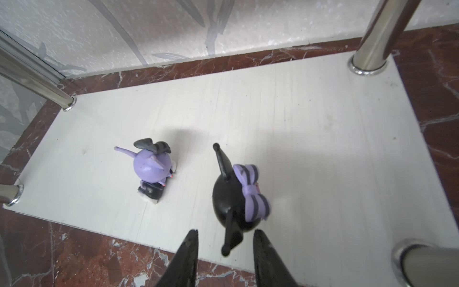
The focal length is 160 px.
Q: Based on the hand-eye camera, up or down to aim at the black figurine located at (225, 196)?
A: up
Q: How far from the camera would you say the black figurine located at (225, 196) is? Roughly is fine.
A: 9 centimeters
